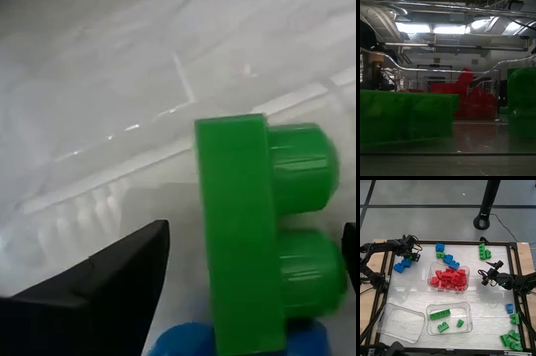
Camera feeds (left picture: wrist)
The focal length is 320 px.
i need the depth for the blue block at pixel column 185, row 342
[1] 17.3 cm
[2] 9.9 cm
[2]
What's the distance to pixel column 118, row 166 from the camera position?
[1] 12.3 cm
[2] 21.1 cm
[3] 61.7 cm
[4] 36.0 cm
[1]
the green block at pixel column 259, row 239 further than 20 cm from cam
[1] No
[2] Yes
[1]
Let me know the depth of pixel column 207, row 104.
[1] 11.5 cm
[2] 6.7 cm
[1]
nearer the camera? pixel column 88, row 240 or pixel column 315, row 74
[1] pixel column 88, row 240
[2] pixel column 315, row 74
[2]
